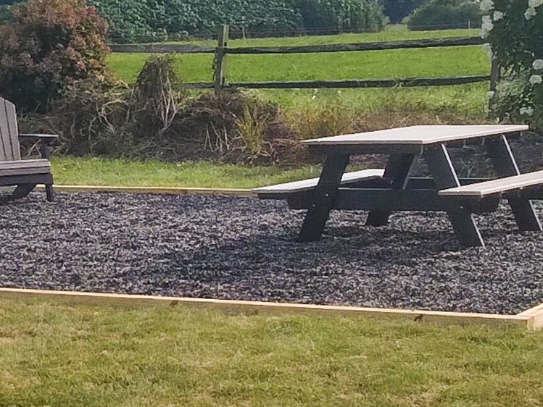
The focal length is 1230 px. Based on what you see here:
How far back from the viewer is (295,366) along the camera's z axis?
4505 mm

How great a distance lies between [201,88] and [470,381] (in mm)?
11726

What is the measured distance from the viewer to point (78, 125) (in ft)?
46.1

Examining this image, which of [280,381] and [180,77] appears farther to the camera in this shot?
[180,77]

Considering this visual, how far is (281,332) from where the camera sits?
503 cm

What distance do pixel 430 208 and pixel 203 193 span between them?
11.0ft

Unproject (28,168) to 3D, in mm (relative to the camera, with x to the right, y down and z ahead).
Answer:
(-1904, -275, 9501)

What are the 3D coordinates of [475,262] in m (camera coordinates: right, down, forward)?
(1.05, 0.31, 6.57)

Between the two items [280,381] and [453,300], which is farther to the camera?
[453,300]

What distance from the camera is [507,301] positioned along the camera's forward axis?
18.2 feet

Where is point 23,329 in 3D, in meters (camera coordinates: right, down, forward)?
(-1.04, 0.54, 5.11)

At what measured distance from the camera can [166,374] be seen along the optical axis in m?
4.40

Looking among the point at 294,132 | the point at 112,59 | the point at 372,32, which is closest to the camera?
the point at 294,132

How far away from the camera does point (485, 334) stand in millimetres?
4965

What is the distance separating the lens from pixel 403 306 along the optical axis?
18.0 feet

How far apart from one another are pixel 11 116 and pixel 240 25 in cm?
2967

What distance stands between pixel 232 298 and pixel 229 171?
20.8 ft

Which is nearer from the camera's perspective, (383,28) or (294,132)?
(294,132)

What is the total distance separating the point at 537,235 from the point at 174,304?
282cm

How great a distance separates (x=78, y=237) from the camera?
25.3ft

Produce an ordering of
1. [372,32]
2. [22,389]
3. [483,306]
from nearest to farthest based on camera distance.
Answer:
[22,389] → [483,306] → [372,32]

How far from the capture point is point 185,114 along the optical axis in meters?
13.7

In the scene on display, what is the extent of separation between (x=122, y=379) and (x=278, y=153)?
8427mm
